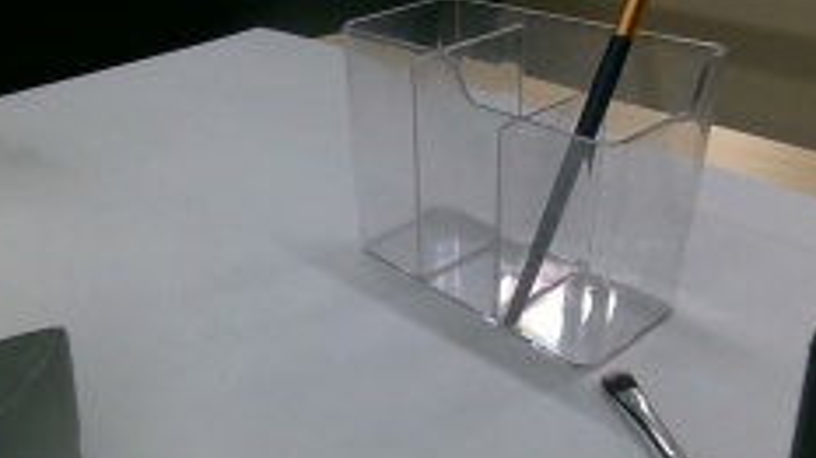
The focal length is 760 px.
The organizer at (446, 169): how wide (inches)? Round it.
The breadth of the organizer at (446, 169) is about 5 inches.
